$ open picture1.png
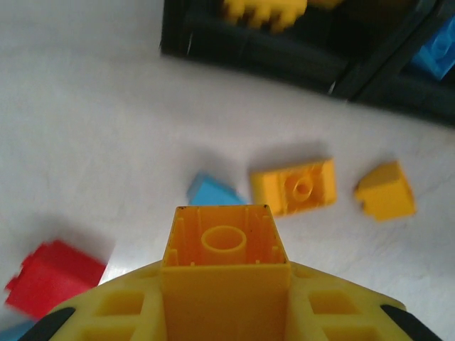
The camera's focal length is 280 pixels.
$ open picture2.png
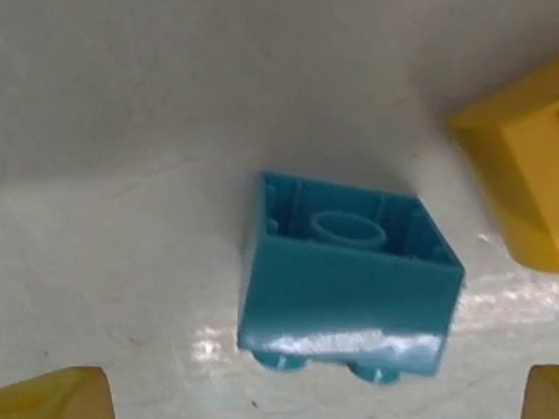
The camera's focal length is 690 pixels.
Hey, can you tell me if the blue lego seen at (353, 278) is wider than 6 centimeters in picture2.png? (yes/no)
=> No.
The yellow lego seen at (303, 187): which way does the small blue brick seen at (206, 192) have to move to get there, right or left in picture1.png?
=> Right.
